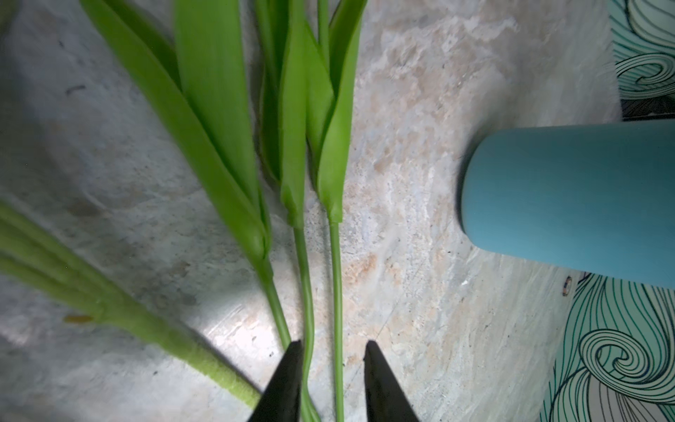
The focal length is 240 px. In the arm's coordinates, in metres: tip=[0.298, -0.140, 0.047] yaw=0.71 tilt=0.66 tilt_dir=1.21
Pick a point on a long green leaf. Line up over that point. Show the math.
Long green leaf: pixel (240, 214)
Where the gripper would land: (290, 302)
Gap right in the picture ≈ -0.027 m
Gap up in the picture ≈ 0.050 m
Picture right, in the arm's axes = (cos(yaw), sin(yaw)) = (cos(0.71), sin(0.71)) = (0.758, 0.652)
Picture up, in the arm's axes = (-sin(yaw), cos(yaw)) = (-0.652, 0.758)
Move = gap right * picture right + gap up * picture up = -0.027 * (0.758, 0.652) + 0.050 * (-0.652, 0.758) = (-0.053, 0.020) m
Goal = tip + move = (0.298, -0.140) + (-0.053, 0.020) = (0.245, -0.120) m
Distance to move = sqrt((-0.053)^2 + 0.020^2) = 0.057 m
Already lined up (within 0.02 m)? 0.057 >= 0.02, so no
